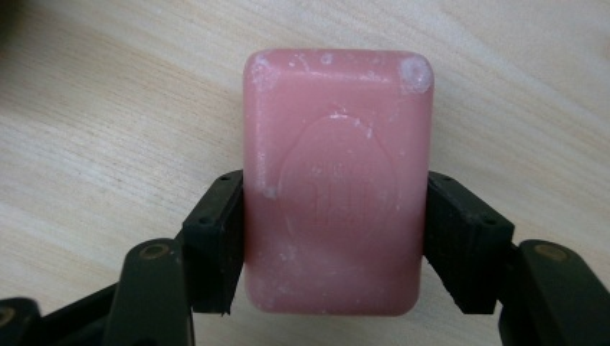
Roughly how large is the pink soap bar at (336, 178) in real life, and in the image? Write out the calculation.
Physical span ≈ 6.6 cm
Opposite edges: (334, 314), (339, 50)
Span in pixels = √((339 − 334)² + (314 − 50)²) = 264 px
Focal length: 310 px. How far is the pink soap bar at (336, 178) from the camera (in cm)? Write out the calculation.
Depth = focal length × physical span ÷ span in pixels = 310 × 6.6 ÷ 264 = 7.8 cm
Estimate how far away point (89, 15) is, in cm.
10.9
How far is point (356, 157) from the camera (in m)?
0.074
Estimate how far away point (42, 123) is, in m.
0.115
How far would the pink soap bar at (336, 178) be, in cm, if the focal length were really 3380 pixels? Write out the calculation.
Depth = focal length × physical span ÷ span in pixels = 3380 × 6.6 ÷ 264 = 84.5 cm
